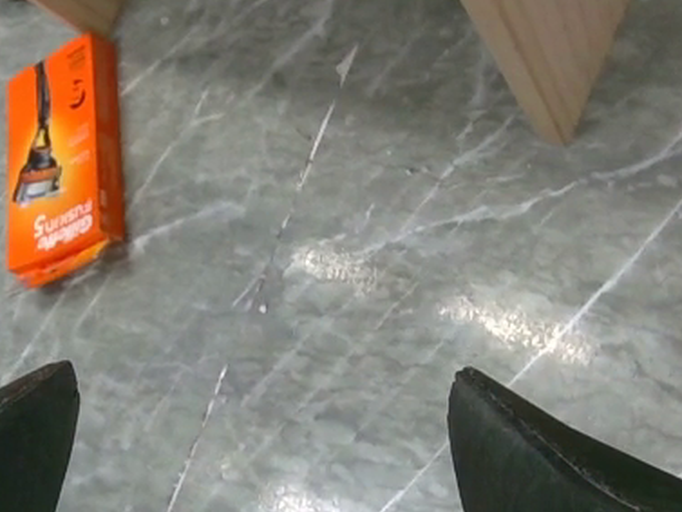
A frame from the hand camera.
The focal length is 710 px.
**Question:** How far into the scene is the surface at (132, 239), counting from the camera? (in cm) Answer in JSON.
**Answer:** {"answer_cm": 50.7}

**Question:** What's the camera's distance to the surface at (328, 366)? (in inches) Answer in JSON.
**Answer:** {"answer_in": 16.1}

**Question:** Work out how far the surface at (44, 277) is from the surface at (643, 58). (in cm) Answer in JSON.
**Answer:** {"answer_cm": 41.0}

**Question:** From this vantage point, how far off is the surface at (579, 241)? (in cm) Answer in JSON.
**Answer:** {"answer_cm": 36.4}

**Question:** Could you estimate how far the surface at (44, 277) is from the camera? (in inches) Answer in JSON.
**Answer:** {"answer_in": 20.0}

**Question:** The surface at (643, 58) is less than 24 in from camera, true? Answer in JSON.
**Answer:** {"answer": true}

